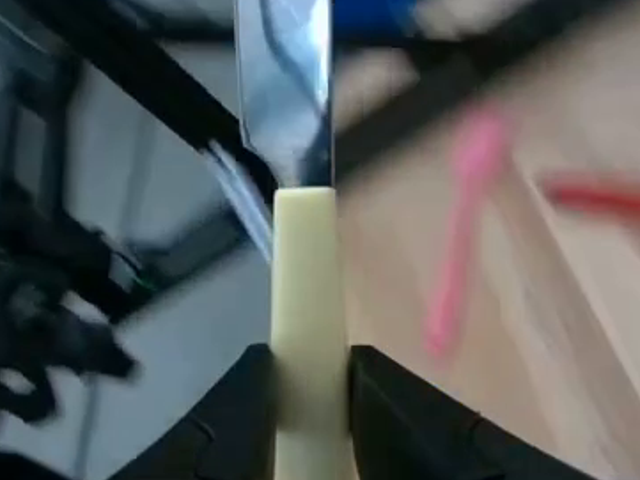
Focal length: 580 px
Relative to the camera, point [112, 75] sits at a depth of 0.421 m.
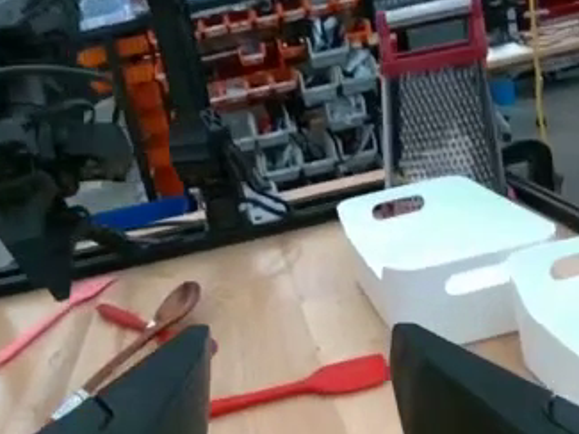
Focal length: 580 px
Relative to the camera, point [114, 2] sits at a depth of 2.596 m.
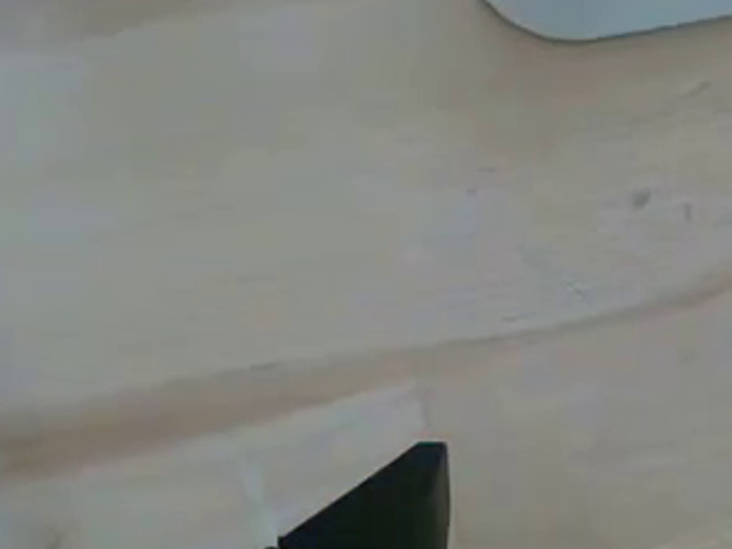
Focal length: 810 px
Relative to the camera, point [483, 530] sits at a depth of 0.157 m.
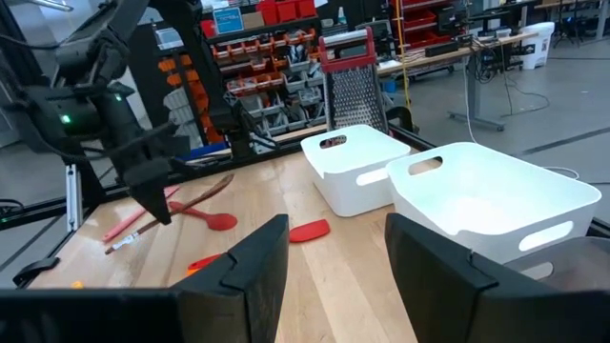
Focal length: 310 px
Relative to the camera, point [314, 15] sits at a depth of 2.165 m.
